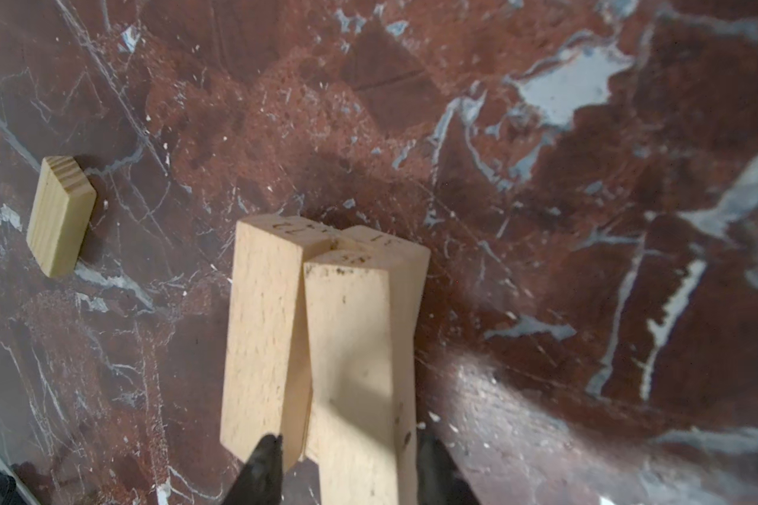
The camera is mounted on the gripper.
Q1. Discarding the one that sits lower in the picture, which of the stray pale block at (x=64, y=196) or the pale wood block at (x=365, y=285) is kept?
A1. The stray pale block.

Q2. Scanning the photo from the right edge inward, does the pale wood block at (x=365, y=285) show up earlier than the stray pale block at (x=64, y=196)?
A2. Yes.

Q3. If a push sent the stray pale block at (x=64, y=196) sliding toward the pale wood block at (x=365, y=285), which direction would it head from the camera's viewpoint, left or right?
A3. Right.

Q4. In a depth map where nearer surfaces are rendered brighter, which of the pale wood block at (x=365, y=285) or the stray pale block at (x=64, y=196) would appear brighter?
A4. The pale wood block.

